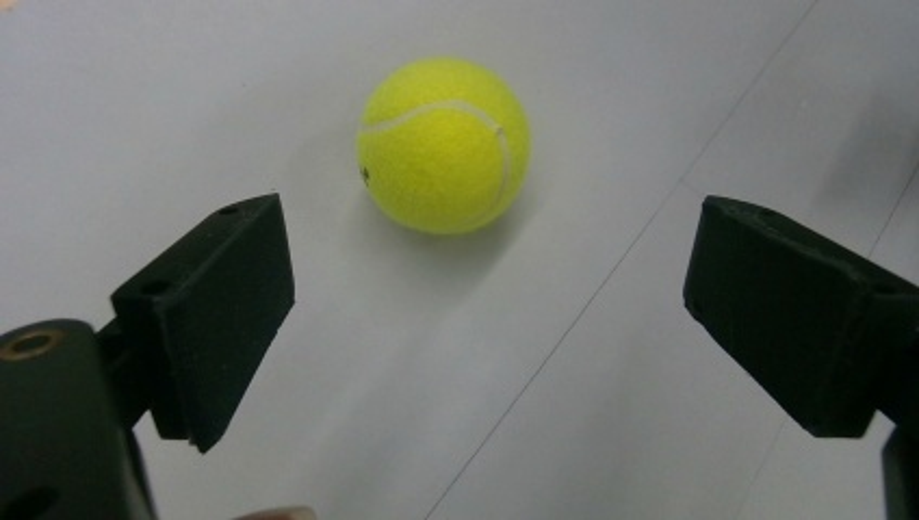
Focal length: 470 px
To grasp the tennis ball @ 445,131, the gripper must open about 6.0 cm.
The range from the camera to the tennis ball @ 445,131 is 15.0 cm.
